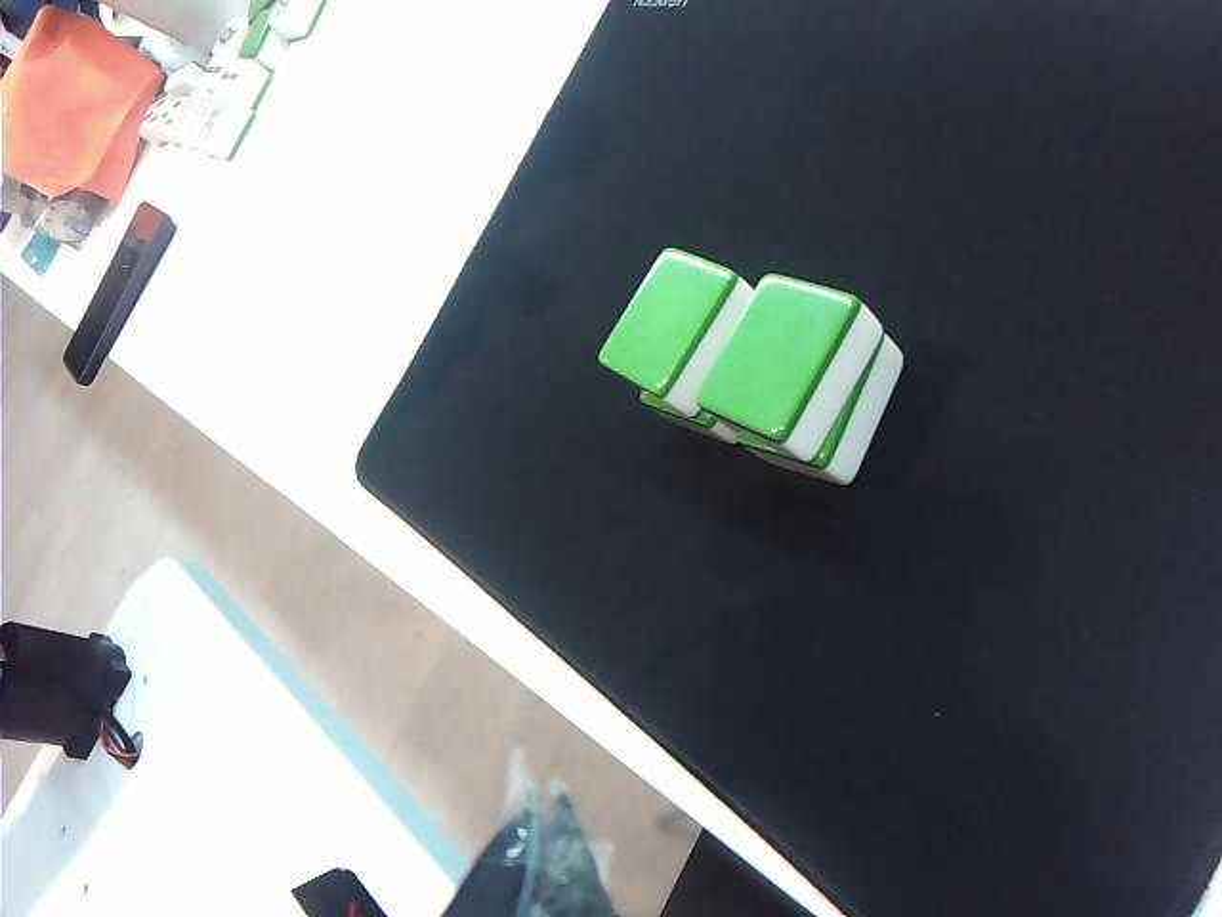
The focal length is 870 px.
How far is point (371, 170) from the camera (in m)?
0.531
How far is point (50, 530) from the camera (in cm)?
266.3
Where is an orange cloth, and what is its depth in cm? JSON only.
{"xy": [79, 86], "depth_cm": 78.1}
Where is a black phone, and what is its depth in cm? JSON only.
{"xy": [149, 230], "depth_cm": 70.6}
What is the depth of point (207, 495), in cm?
211.4
